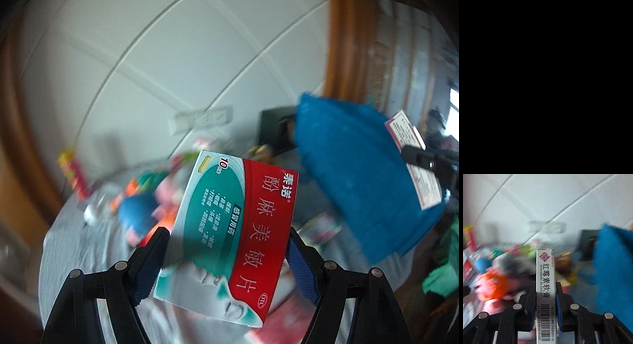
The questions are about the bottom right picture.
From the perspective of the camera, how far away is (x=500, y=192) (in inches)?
24.19

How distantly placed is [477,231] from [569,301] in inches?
37.11

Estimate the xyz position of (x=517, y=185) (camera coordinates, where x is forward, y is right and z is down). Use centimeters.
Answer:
(59.7, -19.2, -47.1)

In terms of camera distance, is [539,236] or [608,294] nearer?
[608,294]

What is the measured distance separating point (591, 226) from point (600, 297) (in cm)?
58.6

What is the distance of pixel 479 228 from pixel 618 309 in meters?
0.975

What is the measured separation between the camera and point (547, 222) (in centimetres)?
76.7

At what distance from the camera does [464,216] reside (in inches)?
26.97

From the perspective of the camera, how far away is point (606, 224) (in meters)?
0.457

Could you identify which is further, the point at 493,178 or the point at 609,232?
the point at 493,178

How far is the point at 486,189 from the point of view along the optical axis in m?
0.583

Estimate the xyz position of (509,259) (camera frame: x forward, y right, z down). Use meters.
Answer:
(0.417, -0.148, 0.000)

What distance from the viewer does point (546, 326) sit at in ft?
0.341

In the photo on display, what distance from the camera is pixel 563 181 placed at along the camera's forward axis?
59.2cm

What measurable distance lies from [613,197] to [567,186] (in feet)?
1.177

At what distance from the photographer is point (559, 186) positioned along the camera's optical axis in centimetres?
61.2

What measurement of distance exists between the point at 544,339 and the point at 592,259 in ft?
2.305

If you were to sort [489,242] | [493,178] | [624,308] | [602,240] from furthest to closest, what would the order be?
[489,242] → [493,178] → [602,240] → [624,308]

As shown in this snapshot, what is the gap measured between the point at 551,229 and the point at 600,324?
0.781m

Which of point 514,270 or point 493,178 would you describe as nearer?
point 514,270

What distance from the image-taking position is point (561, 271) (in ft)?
1.927

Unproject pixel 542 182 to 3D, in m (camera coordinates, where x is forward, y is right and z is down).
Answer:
(0.597, -0.033, -0.480)

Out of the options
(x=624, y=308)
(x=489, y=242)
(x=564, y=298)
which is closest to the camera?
(x=564, y=298)
